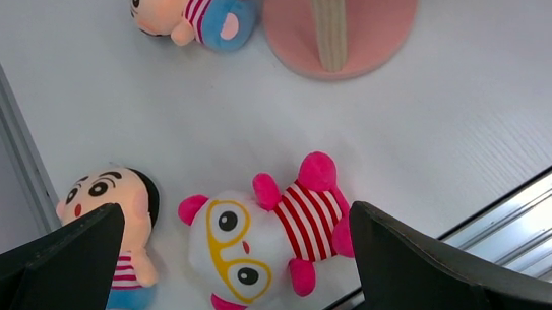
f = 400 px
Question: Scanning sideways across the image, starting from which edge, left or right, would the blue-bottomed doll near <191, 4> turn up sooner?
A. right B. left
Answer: B

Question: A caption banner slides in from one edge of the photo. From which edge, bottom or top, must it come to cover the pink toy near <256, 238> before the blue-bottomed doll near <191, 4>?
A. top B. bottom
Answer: B

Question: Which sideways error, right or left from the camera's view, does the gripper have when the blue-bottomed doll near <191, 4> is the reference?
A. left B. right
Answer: B

